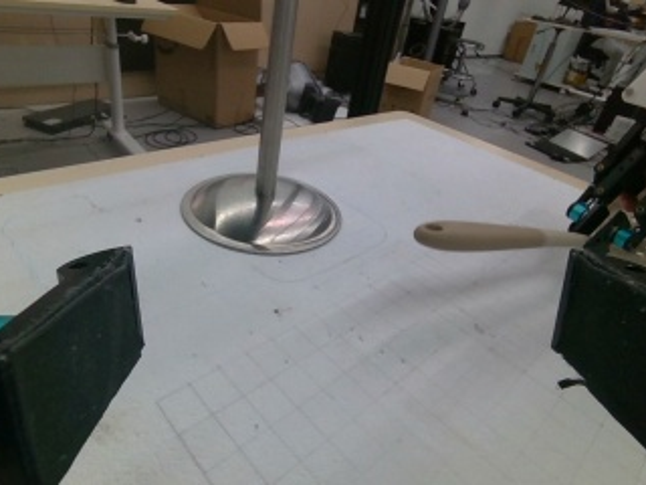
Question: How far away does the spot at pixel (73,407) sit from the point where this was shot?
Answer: I'd estimate 6.8 centimeters.

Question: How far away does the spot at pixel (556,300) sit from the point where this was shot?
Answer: I'd estimate 36.9 centimeters.

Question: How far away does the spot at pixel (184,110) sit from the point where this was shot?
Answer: I'd estimate 237.8 centimeters.

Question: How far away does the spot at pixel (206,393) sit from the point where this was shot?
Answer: I'd estimate 23.4 centimeters.

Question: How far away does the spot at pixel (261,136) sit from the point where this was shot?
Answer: I'd estimate 36.7 centimeters.

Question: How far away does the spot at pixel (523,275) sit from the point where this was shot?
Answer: I'd estimate 39.3 centimeters.

